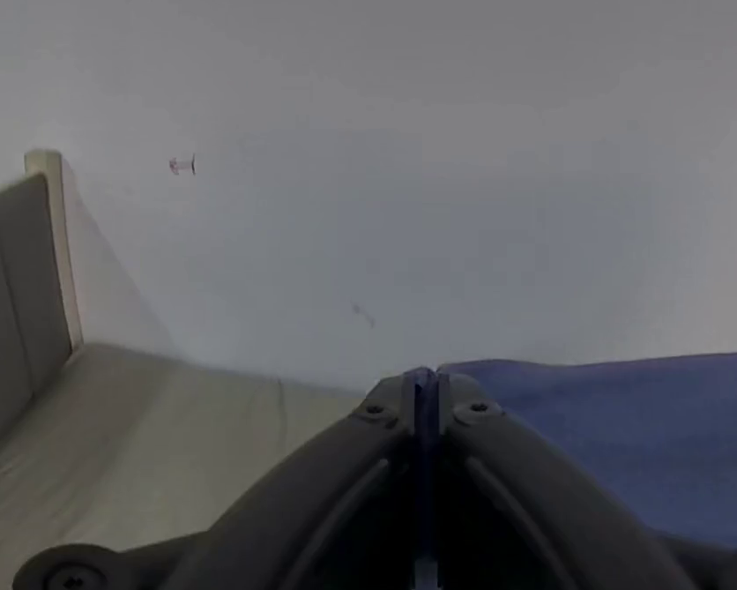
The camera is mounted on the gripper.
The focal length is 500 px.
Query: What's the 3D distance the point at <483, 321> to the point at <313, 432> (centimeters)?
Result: 36 centimeters
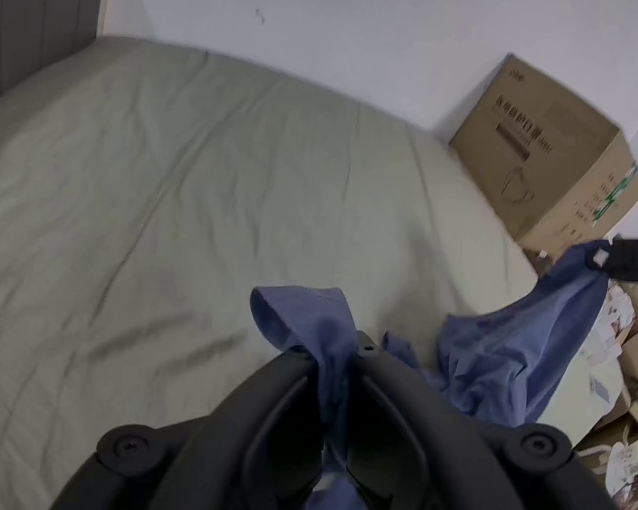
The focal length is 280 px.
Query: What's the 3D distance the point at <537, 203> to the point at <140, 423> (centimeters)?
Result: 102 centimeters
